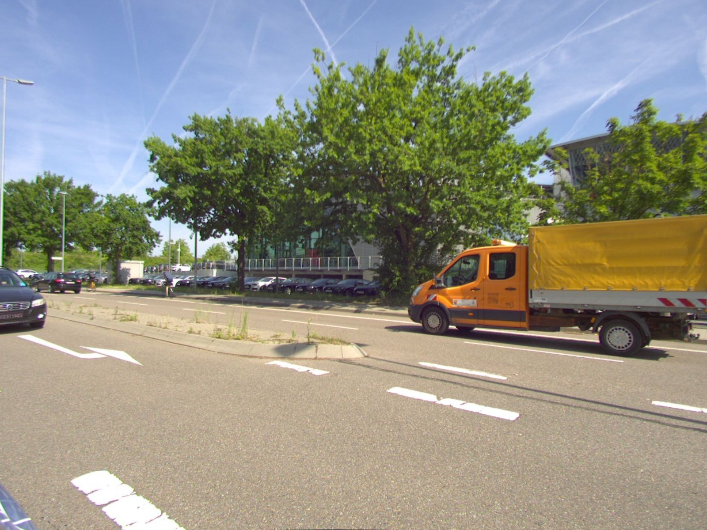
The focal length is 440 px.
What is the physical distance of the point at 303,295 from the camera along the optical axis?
2649 centimetres

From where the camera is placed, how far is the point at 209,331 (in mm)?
9044

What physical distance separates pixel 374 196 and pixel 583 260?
446 inches

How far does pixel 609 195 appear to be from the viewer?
14.2 meters

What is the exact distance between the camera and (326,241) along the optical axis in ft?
69.5

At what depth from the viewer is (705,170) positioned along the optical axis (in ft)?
46.8

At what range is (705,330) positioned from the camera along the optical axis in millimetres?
8206

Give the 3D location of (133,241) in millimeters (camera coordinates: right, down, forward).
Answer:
(-20455, -2141, 40162)

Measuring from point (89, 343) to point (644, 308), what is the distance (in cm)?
1060

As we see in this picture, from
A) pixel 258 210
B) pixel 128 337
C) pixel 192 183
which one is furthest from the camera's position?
pixel 258 210

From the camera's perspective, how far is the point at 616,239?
28.2ft

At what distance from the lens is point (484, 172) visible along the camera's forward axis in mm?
18983

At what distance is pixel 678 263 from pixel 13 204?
6395 cm

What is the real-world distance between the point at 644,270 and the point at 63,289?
31717 mm

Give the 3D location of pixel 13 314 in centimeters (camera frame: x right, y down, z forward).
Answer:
(-800, 113, 1003)

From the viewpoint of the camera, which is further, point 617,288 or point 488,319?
point 488,319

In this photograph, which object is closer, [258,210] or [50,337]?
[50,337]

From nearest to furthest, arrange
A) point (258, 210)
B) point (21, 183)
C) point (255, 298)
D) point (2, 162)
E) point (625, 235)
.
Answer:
point (625, 235) < point (2, 162) < point (255, 298) < point (258, 210) < point (21, 183)

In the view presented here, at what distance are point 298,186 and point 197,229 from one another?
12477 mm

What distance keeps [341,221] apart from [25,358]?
18.3 metres

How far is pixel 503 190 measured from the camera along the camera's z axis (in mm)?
19478

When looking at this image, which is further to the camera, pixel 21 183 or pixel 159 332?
pixel 21 183

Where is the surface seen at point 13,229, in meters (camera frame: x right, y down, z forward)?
(-39.15, -3.90, 49.08)
